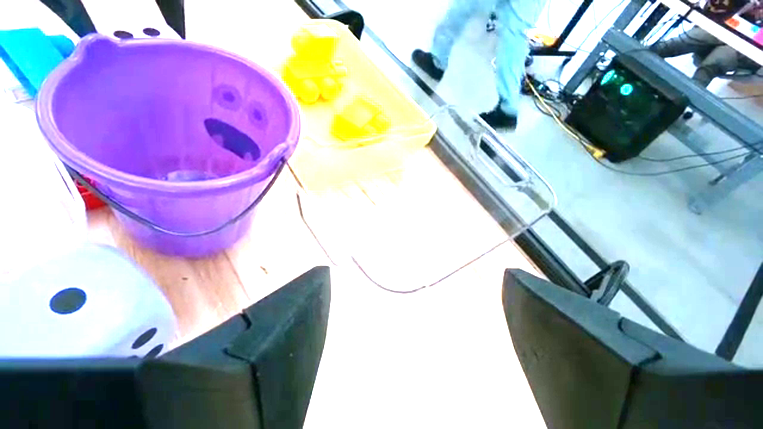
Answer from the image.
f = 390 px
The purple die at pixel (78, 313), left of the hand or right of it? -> Left.
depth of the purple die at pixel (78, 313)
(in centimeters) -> 22.3cm.
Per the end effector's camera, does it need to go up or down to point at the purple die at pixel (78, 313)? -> Down.
